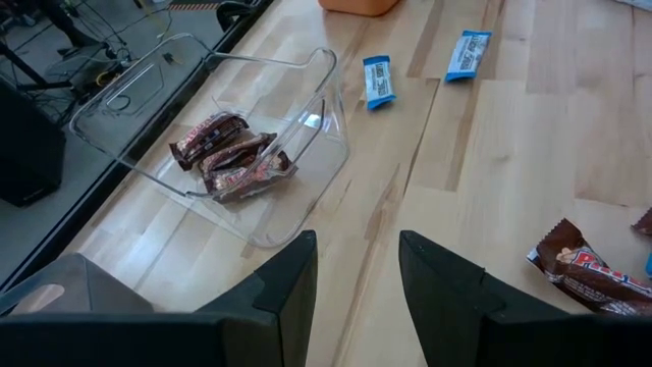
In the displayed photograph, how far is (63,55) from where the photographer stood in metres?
3.07

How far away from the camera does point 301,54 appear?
0.50 metres

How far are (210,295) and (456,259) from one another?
26.8cm

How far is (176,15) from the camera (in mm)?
3274

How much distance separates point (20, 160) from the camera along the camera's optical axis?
183.5 cm

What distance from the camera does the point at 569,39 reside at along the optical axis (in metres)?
0.36

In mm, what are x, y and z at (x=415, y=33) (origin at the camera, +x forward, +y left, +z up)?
(450, -118, 210)

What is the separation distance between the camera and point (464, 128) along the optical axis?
1.081 feet

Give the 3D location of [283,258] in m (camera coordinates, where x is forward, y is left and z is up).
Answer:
(0.083, 0.011, -0.018)

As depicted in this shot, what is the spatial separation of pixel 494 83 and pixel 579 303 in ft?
0.77

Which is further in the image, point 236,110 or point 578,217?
point 236,110

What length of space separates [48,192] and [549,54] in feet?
8.37

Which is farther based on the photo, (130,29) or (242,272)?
(130,29)

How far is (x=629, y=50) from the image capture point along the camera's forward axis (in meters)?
0.33

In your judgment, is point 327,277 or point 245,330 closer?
point 245,330

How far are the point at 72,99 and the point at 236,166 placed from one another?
124.36 inches

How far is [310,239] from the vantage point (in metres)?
0.10
